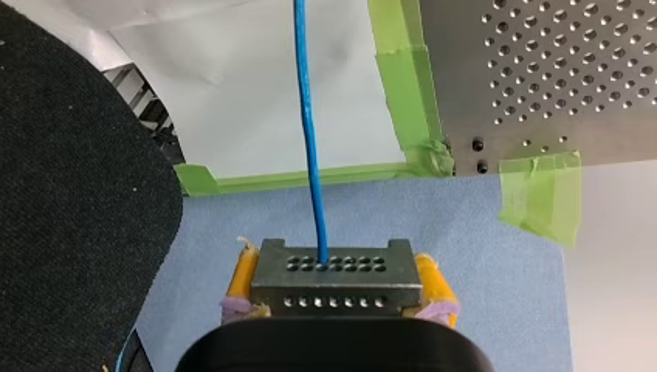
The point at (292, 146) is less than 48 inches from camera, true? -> Yes
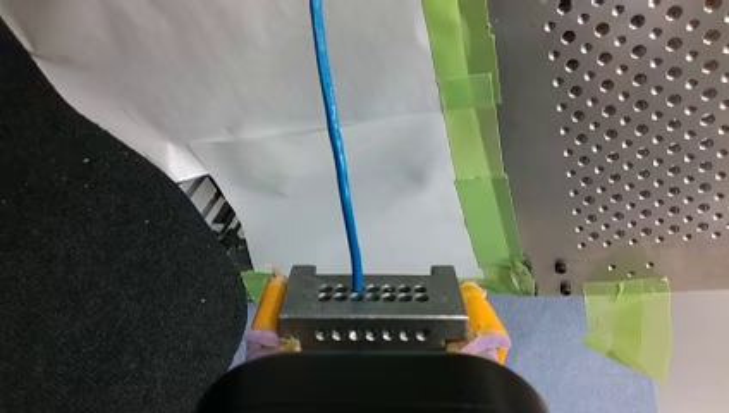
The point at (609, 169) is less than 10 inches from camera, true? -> No
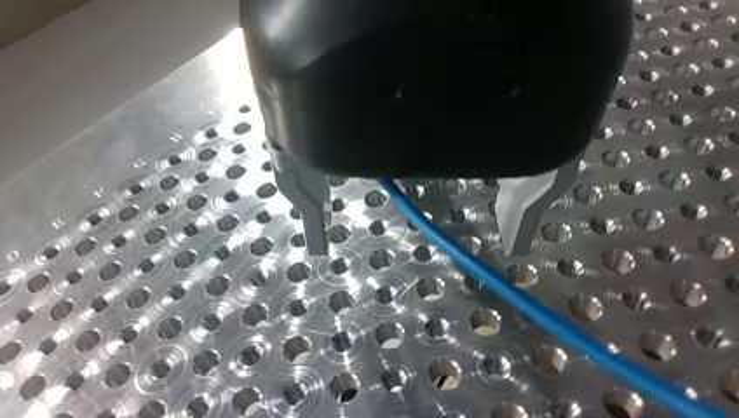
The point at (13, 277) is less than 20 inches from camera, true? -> Yes
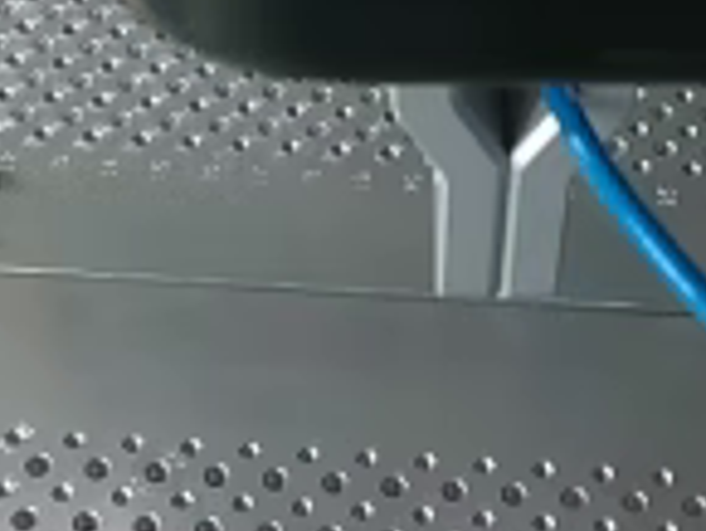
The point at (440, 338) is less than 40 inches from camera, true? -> Yes
